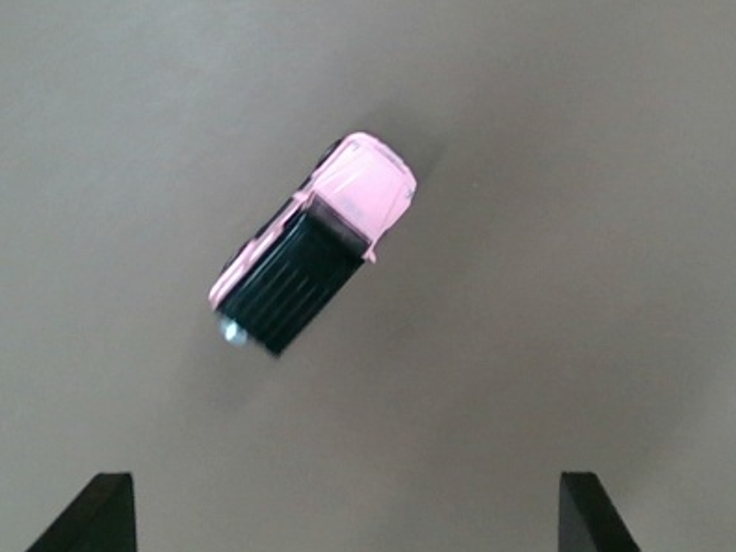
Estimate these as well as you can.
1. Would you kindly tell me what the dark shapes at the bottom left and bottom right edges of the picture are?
They appear to be the tips of the gripper's two fingers.
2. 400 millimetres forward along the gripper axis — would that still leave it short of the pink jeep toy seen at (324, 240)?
no
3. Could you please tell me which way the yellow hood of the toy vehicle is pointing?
The hood is pink, pointing upper right.
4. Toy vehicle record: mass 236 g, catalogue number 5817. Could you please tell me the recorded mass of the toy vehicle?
The recorded mass of the toy vehicle is 236 g.
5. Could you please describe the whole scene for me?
A toy car with a pink body and a dark roof lies on a plain grey-brown surface, seen from above. It is angled diagonally, with its pink hood toward the upper right. Two dark gripper fingertips show at the bottom corners of the view.
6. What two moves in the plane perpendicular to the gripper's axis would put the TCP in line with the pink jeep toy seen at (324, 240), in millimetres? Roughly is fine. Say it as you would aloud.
left by twenty-six millimetres, up by thirty millimetres
